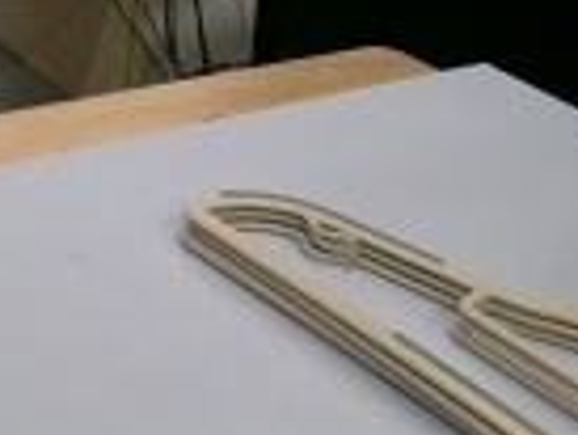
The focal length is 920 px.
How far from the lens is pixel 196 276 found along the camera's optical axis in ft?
1.445

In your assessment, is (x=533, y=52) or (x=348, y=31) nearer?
(x=533, y=52)

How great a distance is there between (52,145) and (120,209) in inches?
4.32

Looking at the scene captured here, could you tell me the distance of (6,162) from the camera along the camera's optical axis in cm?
53.8

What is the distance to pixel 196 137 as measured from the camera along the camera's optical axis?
57.3 cm

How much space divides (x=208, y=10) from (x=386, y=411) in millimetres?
1859

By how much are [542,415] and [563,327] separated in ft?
0.208

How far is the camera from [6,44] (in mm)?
2154

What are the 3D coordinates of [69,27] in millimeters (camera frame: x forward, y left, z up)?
(1949, 466, 398)

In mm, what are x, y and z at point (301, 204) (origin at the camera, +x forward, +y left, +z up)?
(500, -6, 6)

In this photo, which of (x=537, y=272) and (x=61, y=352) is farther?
(x=537, y=272)

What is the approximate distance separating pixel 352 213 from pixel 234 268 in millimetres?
103

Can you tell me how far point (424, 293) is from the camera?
465 mm

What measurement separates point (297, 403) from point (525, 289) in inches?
6.62

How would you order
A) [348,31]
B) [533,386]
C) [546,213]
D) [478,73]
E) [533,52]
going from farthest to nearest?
[348,31]
[533,52]
[478,73]
[546,213]
[533,386]

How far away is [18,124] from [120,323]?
0.774ft

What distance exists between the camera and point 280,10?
1.670 meters

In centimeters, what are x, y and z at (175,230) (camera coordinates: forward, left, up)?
(47.5, 6.0, -0.7)

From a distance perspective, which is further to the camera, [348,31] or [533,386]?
[348,31]

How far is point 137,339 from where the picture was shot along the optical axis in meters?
0.391

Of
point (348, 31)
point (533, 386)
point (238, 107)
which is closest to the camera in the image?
point (533, 386)

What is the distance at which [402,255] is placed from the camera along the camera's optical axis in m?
0.474

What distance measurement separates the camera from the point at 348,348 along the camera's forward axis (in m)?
0.409
